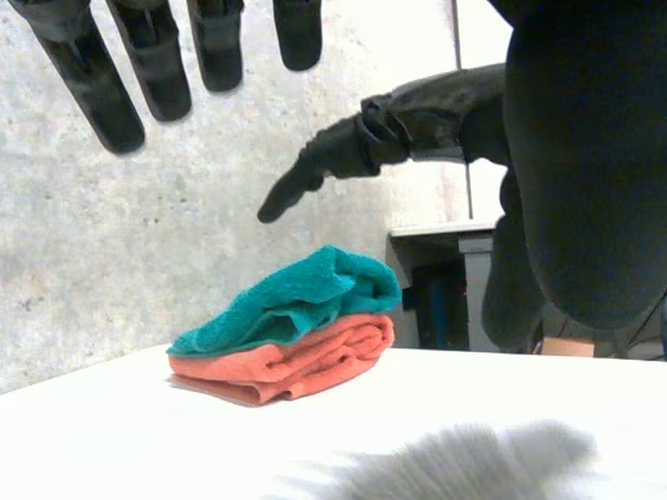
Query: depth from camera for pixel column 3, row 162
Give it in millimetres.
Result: Somewhere near 622 mm.
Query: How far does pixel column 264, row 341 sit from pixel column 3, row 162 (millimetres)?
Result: It comes to 434 mm.
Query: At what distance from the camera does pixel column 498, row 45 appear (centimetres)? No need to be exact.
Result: 256 cm or so.
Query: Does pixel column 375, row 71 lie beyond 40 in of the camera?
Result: yes
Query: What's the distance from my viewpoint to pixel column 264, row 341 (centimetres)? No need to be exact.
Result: 48 cm, roughly.
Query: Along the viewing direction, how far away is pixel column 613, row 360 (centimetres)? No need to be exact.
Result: About 53 cm from the camera.
